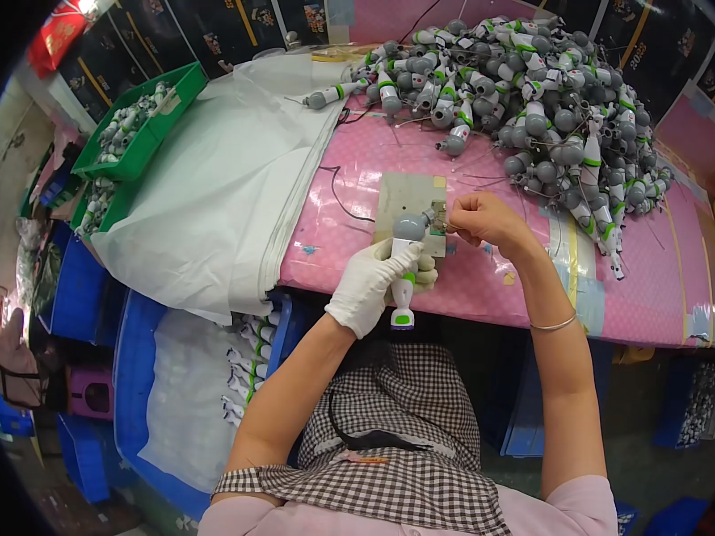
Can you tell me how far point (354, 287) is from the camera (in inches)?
11.22

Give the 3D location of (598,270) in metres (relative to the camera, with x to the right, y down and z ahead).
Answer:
(0.405, 0.003, 0.332)

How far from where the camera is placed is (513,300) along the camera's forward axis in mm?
347

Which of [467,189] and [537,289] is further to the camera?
[467,189]

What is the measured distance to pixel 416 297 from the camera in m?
0.370

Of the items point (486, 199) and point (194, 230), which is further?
point (194, 230)

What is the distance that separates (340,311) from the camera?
27.8 cm

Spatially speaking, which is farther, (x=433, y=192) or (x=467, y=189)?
(x=467, y=189)

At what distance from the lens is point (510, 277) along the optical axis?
0.352m

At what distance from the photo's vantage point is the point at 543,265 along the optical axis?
0.828 ft

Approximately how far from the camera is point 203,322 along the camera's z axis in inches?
24.23

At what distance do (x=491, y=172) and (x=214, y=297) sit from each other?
0.522 m

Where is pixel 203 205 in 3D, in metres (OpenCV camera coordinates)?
(-0.307, -0.122, 0.471)

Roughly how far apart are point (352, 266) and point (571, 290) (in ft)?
1.124

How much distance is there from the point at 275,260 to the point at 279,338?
13.5 centimetres

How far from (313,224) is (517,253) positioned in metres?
0.295

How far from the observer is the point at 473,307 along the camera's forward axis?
1.159 feet

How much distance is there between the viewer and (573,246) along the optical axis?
0.350m

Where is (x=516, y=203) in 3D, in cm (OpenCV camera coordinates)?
(25.9, -10.7, 38.7)

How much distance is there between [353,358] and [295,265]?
0.294 meters

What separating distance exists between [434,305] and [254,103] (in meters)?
0.577
